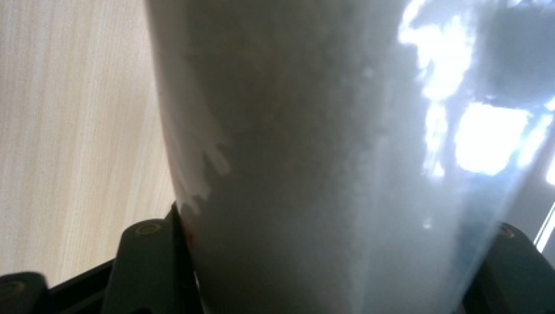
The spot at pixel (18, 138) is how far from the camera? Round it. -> 14 cm
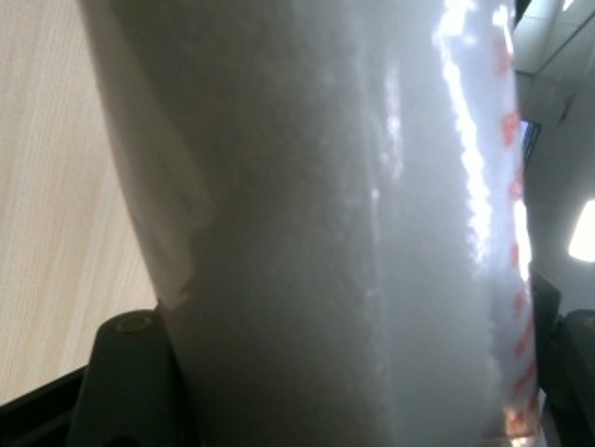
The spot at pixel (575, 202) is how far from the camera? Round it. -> 234 cm
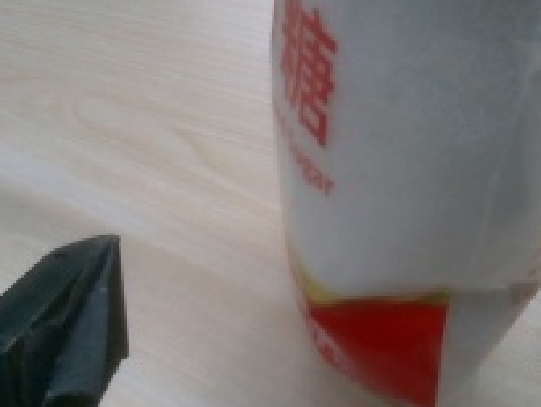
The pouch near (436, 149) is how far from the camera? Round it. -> 9 cm
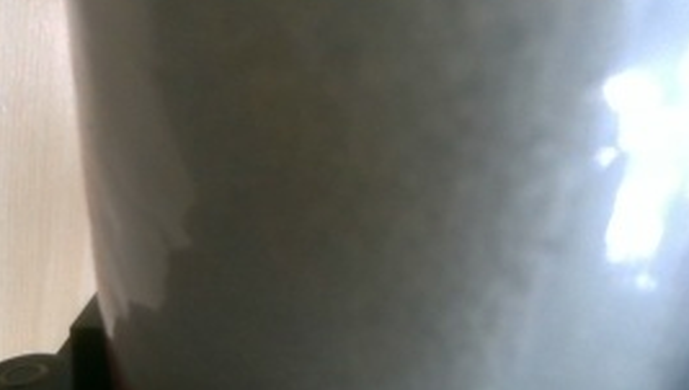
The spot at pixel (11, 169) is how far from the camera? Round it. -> 18 cm
